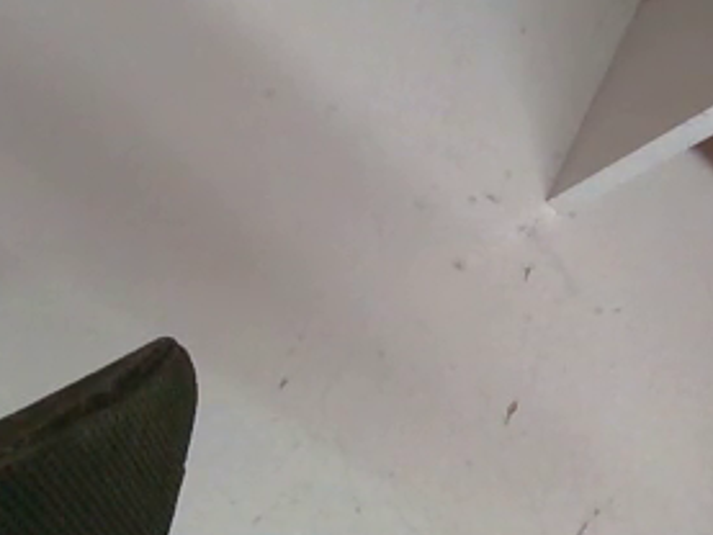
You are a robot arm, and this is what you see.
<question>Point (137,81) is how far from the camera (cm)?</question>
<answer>37.5</answer>
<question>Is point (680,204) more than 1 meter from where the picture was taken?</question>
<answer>No.</answer>
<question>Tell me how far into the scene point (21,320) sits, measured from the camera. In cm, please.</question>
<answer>33.3</answer>
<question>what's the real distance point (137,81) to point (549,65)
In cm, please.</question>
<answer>19.8</answer>
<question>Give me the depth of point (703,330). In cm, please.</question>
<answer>46.9</answer>
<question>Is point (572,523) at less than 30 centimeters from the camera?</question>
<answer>No.</answer>
